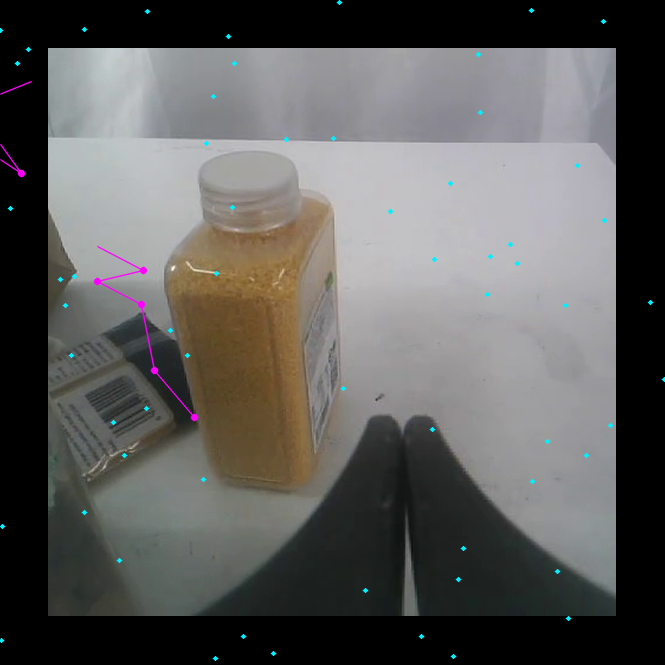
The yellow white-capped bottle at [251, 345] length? 16.5 cm
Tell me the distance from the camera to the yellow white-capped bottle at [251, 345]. 24.5 cm
